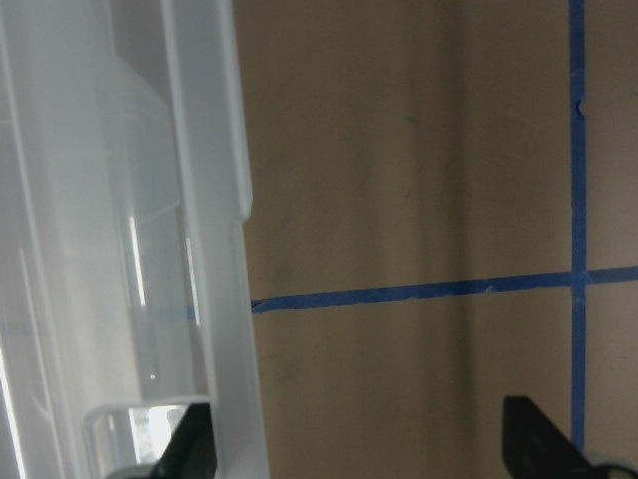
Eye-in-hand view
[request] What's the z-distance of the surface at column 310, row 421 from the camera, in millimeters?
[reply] 337 mm.
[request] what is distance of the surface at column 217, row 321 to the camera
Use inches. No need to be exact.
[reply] 8 in.
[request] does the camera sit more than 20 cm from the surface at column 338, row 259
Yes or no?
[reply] Yes.
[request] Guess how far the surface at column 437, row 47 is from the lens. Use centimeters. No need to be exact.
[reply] 30 cm.
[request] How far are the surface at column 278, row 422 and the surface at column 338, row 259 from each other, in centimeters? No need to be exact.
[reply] 13 cm.
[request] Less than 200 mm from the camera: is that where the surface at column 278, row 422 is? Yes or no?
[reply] No.
